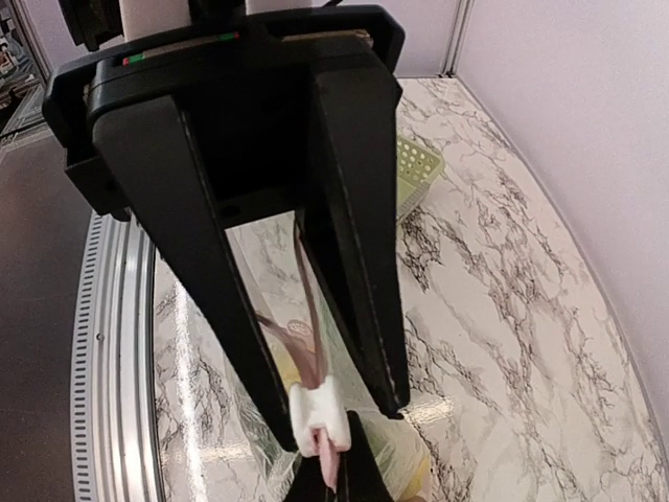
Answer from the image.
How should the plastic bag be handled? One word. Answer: Gently
Give an estimate of the distance between the white slider seen at (319, 416) and point (140, 205). Answer: 6.1 cm
Quick one: depth of point (140, 205)? Answer: 6.1 cm
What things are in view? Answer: Black gripper, clear plastic bag, green basket, marbled surface
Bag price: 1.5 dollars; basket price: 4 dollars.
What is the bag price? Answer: The bag price is 1.5 dollars.
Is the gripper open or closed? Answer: Partly open
Point (610, 129) vs point (181, 215), which is nearer the lens? Answer: point (181, 215)
The white slider seen at (319, 416) is how far from the camera? Answer: 7.9 cm
